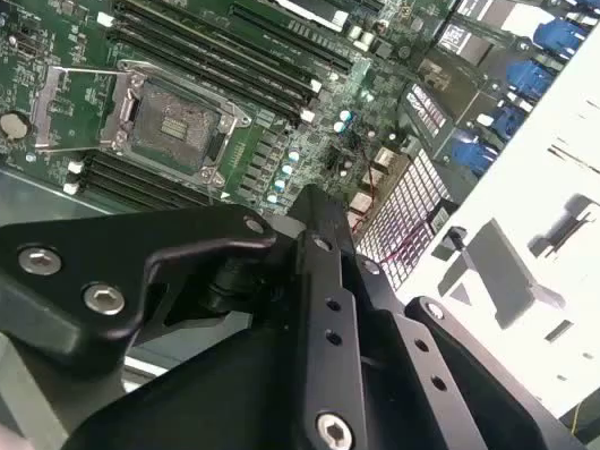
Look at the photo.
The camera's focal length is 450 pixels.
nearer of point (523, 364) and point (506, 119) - Point (506, 119).
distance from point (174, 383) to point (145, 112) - 30 cm.
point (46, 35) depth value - 31 cm.
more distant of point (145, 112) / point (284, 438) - Point (145, 112).
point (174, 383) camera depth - 7 cm.
